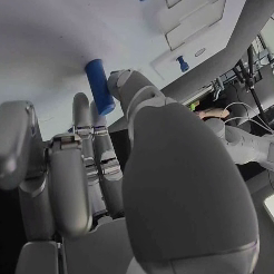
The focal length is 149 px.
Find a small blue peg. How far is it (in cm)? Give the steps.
Position in the image: (98, 85)
Edges: (91, 60), (108, 112)
Apparent size = sqrt((108 - 91)^2 + (112 - 60)^2) = 55 px
True size: about 4.2 cm
Distance = focal length * true size / apparent size = 149 * 4.2 / 55 = 11.4 cm
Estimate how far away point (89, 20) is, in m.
0.10
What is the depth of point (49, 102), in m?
0.16
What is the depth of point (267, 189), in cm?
185.7
